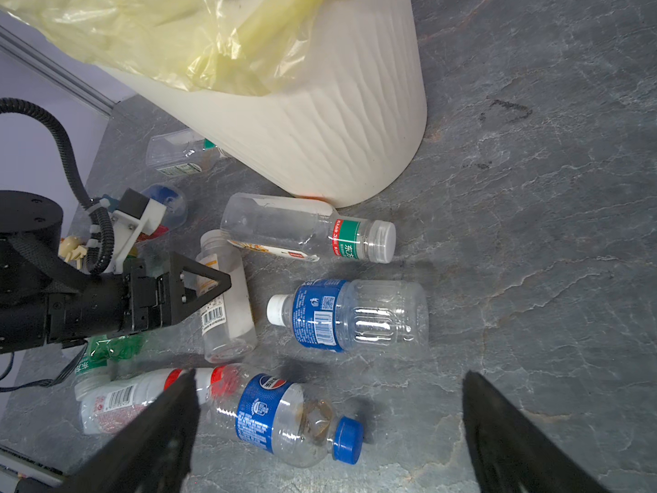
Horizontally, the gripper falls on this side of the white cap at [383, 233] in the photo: left
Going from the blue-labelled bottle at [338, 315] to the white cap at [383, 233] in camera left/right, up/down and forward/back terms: 4.5 cm to the right, 6.7 cm up and 2.7 cm forward.
